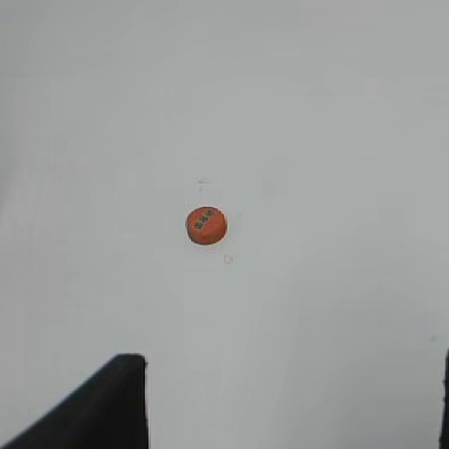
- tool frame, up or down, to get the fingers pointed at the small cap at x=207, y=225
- down
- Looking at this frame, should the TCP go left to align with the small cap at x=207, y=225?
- yes
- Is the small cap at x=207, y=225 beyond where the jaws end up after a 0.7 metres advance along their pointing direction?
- no
